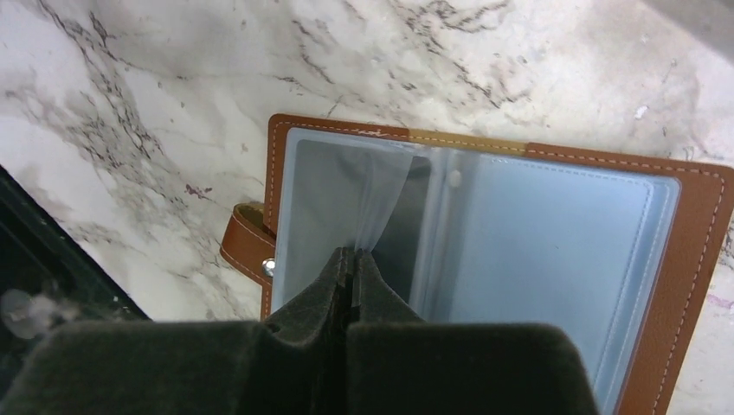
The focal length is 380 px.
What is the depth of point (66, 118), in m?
0.187
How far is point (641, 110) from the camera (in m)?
0.126
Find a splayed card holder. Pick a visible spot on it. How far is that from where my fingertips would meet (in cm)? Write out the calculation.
Where the fingertips would meet: pixel (355, 257), depth ≈ 14.9 cm
Splayed card holder: pixel (518, 233), depth ≈ 13.6 cm
Ahead = object depth - fingertip depth = 13.6 - 14.9 = -1.3 cm
Right of the fingertips ≈ 6.0 cm
Down from the fingertips ≈ -1.0 cm
Straight-line distance = √(ahead² + right² + down²) = √((-1.3)² + 6.0² + (-1.0)²) = 6.2 cm
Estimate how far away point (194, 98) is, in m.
0.167
